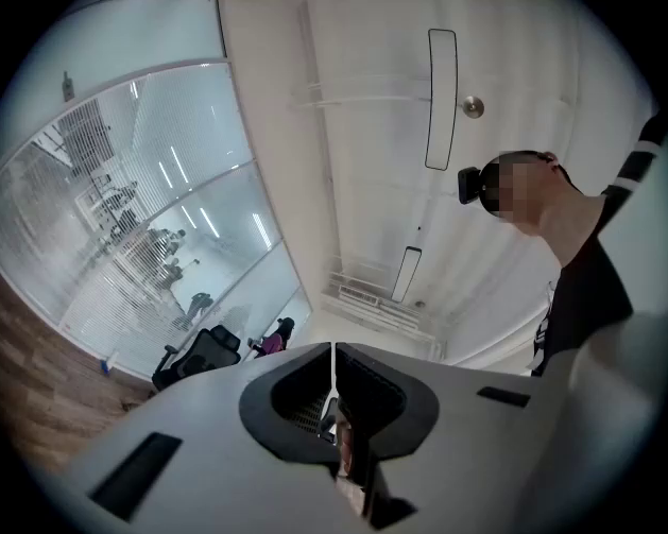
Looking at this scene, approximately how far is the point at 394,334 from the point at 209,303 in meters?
3.21

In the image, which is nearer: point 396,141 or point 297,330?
point 396,141

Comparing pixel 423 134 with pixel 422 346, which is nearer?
pixel 423 134

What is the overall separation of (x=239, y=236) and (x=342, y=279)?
94.22 inches

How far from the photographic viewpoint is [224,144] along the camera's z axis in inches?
35.24

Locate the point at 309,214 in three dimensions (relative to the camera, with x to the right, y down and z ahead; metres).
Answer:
(-0.336, -0.720, 2.138)

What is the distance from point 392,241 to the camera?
7.244ft

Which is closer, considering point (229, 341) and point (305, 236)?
point (229, 341)

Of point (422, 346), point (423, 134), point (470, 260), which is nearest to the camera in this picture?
point (423, 134)

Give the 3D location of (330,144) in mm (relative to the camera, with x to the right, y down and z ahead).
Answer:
(-36, -1447, 1628)

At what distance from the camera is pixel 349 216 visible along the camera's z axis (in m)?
2.26

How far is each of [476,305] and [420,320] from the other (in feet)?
3.44

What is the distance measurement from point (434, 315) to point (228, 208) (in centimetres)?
363.3

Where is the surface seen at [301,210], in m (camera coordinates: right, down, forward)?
(-0.419, -0.719, 1.957)

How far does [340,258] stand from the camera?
3026mm

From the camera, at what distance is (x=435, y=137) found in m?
0.82

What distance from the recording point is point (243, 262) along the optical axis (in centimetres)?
146.7

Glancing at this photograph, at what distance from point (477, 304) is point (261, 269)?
10.223 feet

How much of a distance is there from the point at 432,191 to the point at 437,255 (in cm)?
89.0

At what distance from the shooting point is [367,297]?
2896 millimetres

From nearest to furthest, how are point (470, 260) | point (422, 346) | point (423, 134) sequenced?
point (423, 134) → point (470, 260) → point (422, 346)

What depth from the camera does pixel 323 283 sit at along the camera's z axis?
3230 mm

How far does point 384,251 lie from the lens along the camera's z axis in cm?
238.7
